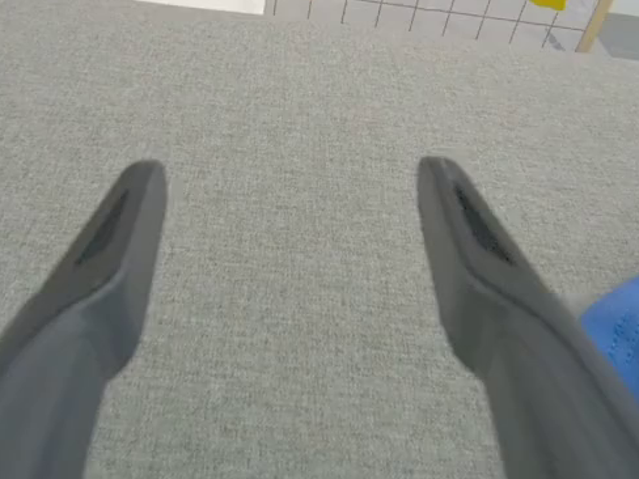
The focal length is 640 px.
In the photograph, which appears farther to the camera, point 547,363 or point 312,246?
point 312,246

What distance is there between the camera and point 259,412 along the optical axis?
19.0 cm

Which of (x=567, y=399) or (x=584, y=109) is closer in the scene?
(x=567, y=399)

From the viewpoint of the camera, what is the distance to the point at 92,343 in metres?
0.076

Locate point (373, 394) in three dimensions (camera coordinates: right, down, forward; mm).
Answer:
(16, 45, 200)

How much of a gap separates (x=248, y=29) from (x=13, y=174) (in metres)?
0.169

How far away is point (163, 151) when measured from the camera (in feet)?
0.831

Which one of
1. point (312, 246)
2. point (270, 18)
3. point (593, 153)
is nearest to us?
point (312, 246)

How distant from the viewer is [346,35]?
365 millimetres

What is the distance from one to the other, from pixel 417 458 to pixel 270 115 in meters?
0.155

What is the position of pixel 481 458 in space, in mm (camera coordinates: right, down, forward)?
(45, 60, 193)

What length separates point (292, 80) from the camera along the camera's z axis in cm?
30.7

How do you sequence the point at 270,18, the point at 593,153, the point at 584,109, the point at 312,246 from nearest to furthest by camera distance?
the point at 312,246
the point at 593,153
the point at 584,109
the point at 270,18

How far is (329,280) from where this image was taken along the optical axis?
0.224 m

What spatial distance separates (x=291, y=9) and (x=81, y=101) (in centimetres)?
64.6

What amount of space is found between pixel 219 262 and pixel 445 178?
13.5 centimetres

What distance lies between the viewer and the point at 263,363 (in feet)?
0.657

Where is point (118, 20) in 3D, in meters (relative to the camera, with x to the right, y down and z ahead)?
(-0.112, -0.122, 0.334)

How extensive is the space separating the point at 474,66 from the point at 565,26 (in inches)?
24.52

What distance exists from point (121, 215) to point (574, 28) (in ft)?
3.060

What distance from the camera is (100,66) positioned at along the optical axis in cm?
29.2

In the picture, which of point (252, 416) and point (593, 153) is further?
point (593, 153)

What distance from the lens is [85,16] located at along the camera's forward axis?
33.0 centimetres
